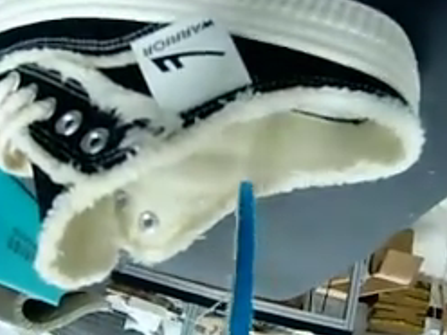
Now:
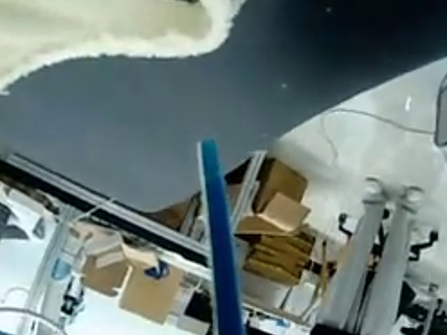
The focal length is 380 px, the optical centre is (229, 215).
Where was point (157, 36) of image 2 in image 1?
[348, 166]
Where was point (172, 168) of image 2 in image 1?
[315, 259]
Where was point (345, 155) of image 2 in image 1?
hidden
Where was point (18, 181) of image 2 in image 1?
[138, 288]
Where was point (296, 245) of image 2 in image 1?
[414, 296]
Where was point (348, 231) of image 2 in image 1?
out of view
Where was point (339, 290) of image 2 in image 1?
out of view
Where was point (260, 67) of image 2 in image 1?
hidden
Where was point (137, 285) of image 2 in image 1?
out of view
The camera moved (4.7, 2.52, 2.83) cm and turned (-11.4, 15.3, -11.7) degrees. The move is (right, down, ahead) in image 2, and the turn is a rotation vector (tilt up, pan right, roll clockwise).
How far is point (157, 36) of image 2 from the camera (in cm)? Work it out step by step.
Same point in image 1: (348, 166)
Lens distortion: too large to triangulate
Depth ≈ 14.4 cm
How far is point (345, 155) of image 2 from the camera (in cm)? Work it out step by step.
Same point in image 1: hidden, so can't triangulate
Depth ≈ 173.3 cm
